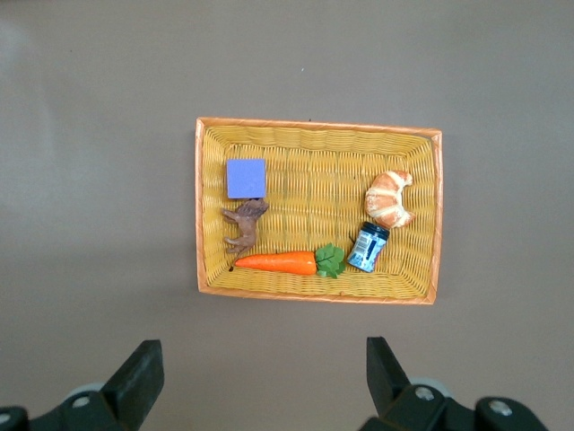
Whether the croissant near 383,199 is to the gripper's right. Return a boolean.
true
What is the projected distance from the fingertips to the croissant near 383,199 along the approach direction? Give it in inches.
16.2 inches
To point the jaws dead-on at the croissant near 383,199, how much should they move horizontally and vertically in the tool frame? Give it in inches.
6.7 inches right and 1.6 inches up
